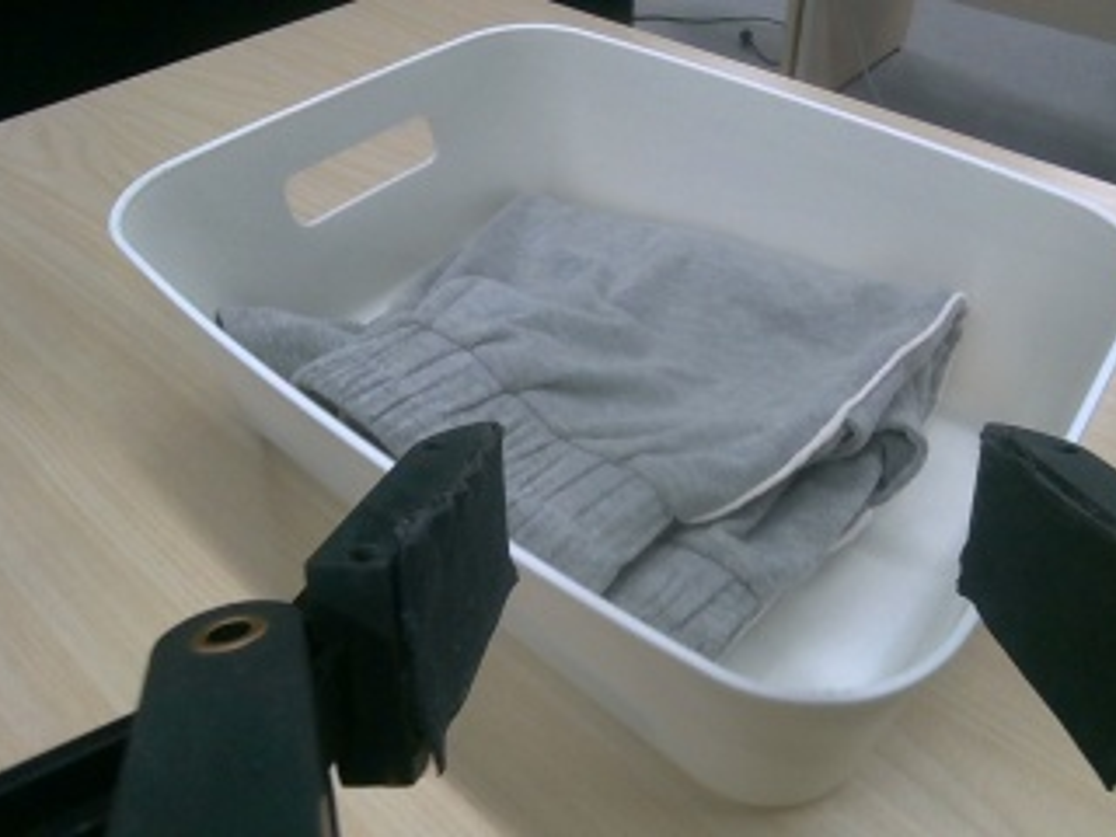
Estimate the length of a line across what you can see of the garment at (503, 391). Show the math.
Actual span ~ 23.5 cm
Opposite edges: (223, 321), (896, 490)
Apparent span = sqrt((896 - 223)**2 + (490 - 321)**2) = 694 px
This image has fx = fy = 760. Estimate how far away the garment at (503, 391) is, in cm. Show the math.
Depth = focal length * actual span / apparent span = 760 * 23.5 / 694 = 25.7 cm
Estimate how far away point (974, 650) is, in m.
0.24
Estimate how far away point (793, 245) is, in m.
0.31
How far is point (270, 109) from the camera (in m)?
0.47
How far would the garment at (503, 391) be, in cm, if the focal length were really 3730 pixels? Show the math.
Depth = focal length * actual span / apparent span = 3730 * 23.5 / 694 = 126.3 cm
